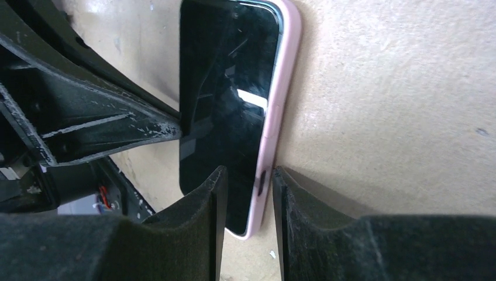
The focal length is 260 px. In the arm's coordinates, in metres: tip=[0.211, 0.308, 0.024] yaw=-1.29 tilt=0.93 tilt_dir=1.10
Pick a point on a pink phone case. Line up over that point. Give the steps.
Pink phone case: at (292, 28)
Where the gripper would land: (251, 170)
Offset right in the image: about 0.023 m
Offset up in the image: about 0.076 m
Image right, in the arm's axes = (cos(yaw), sin(yaw)) = (cos(-1.29), sin(-1.29)) = (0.277, -0.961)
Image up, in the arm's axes = (-sin(yaw), cos(yaw)) = (0.961, 0.277)
Move = offset right * image right + offset up * image up = 0.023 * (0.277, -0.961) + 0.076 * (0.961, 0.277) = (0.079, -0.001) m
New position = tip + move = (0.211, 0.308) + (0.079, -0.001) = (0.290, 0.307) m
Length of the move = sqrt(0.079^2 + (-0.001)^2) = 0.079 m
Already lined up (within 0.02 m)? 0.079 >= 0.02, so no
